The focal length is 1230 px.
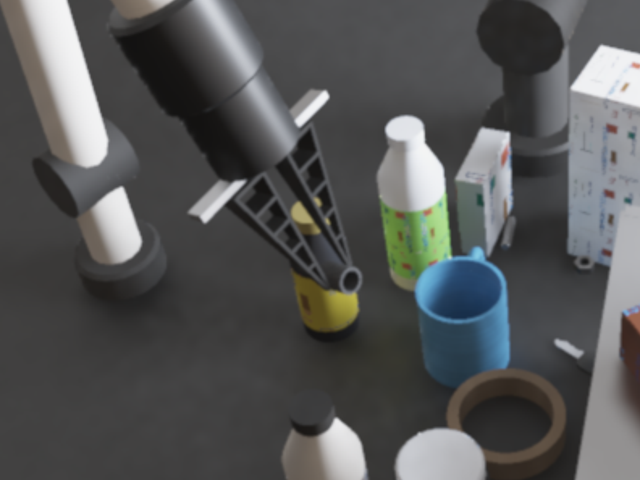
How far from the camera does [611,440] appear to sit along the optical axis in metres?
0.762

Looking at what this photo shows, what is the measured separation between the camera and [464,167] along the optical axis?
3.553 ft

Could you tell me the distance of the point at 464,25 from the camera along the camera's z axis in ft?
4.570

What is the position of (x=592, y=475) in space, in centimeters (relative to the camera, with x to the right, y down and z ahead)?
(16.8, 14.5, 74.5)

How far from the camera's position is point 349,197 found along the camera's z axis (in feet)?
3.981

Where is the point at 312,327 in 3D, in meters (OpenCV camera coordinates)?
(-0.006, 0.077, 1.074)

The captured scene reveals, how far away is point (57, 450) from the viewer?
40.92 inches

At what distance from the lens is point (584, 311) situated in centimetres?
106.6

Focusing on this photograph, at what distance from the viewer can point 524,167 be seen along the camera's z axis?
1.185 meters

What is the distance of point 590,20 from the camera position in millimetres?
1366

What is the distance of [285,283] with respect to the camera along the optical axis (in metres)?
1.142
